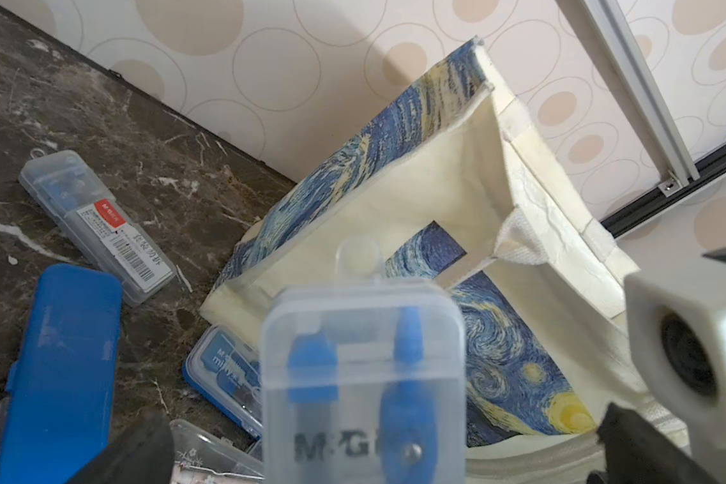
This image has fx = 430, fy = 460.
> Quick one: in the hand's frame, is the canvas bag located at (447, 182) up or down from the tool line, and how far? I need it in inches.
1.5 in down.
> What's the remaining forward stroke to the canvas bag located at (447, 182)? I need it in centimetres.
About 19.9 cm.
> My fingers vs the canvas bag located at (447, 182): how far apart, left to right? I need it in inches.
1.7 in to the right.
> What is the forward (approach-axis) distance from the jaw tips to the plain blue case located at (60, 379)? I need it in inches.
About 4.6 in.
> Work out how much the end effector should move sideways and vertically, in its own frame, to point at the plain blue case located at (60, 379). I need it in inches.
7.6 in to the left; 4.7 in down.
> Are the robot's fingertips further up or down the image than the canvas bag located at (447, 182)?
Down.
